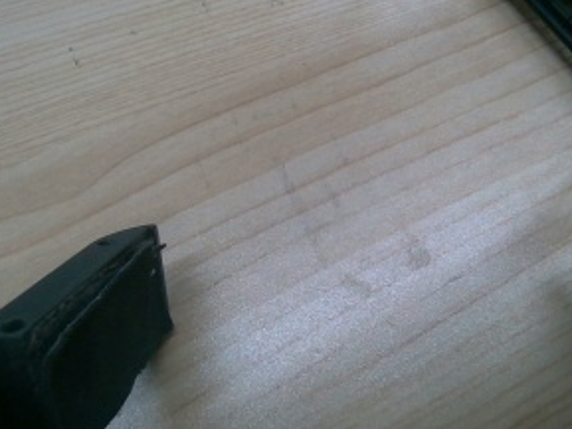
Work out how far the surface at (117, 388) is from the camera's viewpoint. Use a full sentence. Relative to the camera, the surface at (117, 388) sits at a depth of 7.3 cm.
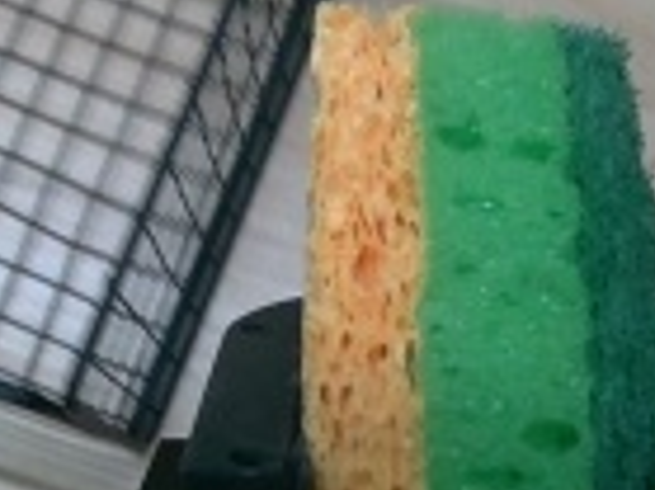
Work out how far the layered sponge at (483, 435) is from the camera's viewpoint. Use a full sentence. Relative to the camera, the layered sponge at (483, 435) sits at a depth of 7.4 cm.
